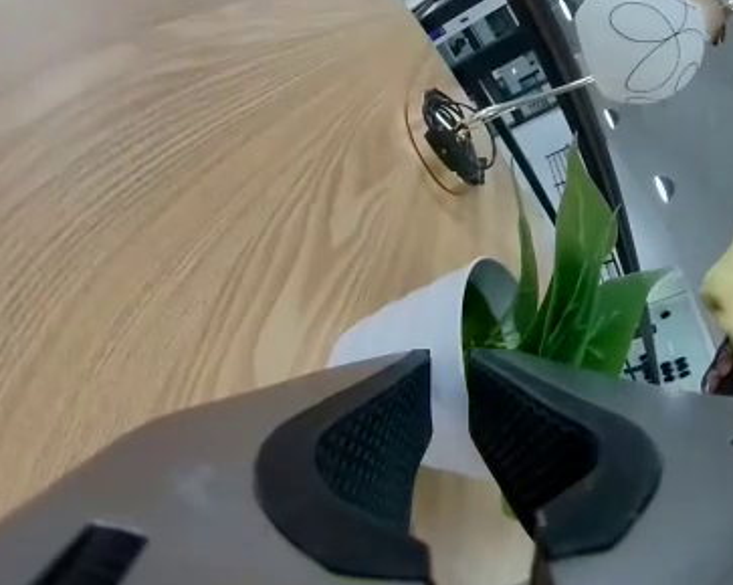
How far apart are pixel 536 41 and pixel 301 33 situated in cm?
56.7

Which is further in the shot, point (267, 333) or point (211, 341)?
point (267, 333)

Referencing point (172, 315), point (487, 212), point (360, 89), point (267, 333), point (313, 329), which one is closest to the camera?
point (172, 315)

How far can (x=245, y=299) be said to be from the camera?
154mm

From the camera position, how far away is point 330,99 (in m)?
0.223

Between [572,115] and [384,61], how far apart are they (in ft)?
1.857

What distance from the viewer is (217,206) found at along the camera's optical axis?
14.9 centimetres

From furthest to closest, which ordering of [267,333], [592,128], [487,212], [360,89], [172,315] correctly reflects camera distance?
1. [592,128]
2. [487,212]
3. [360,89]
4. [267,333]
5. [172,315]

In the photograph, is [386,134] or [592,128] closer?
[386,134]

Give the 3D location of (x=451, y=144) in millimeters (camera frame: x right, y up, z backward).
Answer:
(86, 154, -283)

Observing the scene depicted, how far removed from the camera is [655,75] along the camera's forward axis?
13.4 centimetres

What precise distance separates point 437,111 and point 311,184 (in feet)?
0.678

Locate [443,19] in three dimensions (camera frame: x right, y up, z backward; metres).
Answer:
(0.142, 0.592, -0.477)

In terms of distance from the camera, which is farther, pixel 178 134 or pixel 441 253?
pixel 441 253

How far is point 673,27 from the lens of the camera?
0.315ft

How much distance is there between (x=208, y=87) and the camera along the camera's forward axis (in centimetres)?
14.7

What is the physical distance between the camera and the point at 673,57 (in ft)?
0.371

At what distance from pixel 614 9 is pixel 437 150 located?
0.220 m

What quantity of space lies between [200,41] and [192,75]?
0.030m

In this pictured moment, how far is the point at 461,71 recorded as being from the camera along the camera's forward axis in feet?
1.827

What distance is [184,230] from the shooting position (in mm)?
136

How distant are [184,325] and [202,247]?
0.036 m

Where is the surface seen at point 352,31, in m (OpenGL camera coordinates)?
(-0.032, 0.288, -0.266)
